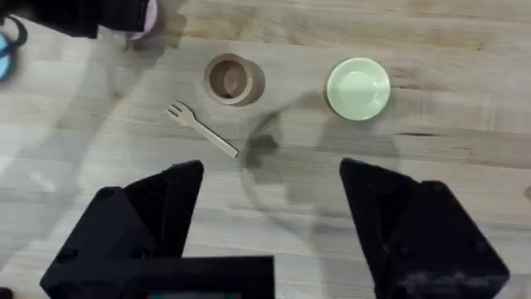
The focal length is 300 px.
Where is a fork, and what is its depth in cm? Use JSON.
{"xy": [202, 129], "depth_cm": 41.2}
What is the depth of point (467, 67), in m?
0.390
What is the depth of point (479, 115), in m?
0.394
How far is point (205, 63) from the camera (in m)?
0.408
